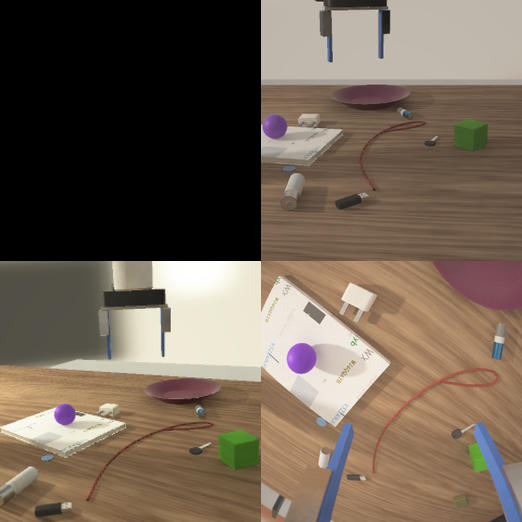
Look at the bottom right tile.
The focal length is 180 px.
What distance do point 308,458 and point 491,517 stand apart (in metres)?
0.626

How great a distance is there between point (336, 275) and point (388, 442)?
0.921 feet

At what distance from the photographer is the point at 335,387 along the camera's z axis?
26.4 cm

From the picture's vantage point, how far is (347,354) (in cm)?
24.0

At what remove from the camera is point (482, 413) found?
0.273 meters

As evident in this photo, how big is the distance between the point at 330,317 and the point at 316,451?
0.892 ft

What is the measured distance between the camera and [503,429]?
0.933 feet

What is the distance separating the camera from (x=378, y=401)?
0.280m

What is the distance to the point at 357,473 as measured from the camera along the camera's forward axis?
14.48 inches

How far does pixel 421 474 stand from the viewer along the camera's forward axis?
0.351 m

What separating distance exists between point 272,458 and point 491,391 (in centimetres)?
53.1

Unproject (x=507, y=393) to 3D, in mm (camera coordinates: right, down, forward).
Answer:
(189, 3, 253)

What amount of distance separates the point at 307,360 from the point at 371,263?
149mm

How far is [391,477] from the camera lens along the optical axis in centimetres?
36.4

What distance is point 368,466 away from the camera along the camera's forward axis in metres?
0.352

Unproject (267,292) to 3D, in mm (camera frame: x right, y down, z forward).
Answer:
(-203, -158, 212)

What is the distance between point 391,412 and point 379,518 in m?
0.415

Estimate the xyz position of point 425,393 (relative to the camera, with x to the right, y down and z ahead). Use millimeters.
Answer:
(51, 4, 267)
